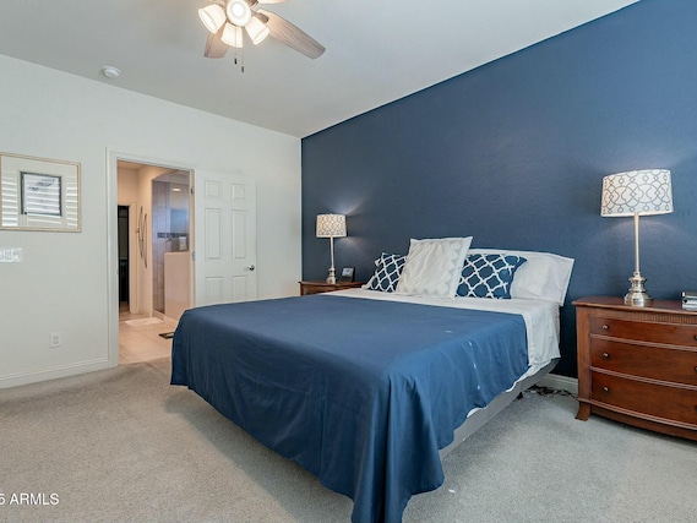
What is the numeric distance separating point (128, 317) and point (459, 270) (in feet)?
19.0

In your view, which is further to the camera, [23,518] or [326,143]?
[326,143]

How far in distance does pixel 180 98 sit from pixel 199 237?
1.46 meters

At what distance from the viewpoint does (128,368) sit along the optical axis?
3.44 meters

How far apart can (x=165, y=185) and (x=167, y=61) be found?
11.9 ft

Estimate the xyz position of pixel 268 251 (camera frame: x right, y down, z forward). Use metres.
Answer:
(-1.06, -0.13, 4.84)

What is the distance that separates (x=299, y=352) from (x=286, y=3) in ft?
7.25

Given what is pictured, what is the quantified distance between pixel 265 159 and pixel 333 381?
4.02 metres

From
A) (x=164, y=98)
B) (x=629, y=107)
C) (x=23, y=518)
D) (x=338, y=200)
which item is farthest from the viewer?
(x=338, y=200)

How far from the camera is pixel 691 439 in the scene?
1.85 meters

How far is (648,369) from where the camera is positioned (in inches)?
76.7

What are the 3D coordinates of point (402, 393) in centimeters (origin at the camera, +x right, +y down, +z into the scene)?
(18, 44, 119)

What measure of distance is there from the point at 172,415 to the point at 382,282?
6.50ft

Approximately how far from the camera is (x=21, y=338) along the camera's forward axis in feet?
10.1

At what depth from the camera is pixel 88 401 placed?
8.71ft

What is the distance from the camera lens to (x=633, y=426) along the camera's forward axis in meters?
2.07

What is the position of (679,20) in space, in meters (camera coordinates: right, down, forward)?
(2.10, -1.53, 2.19)

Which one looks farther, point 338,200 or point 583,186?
point 338,200

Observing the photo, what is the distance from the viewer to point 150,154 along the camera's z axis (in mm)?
3772

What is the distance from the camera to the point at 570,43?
265cm

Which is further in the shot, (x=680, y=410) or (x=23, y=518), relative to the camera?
(x=680, y=410)

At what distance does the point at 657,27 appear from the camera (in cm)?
227

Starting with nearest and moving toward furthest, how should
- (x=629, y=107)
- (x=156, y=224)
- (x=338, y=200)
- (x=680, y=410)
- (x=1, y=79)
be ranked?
(x=680, y=410), (x=629, y=107), (x=1, y=79), (x=338, y=200), (x=156, y=224)
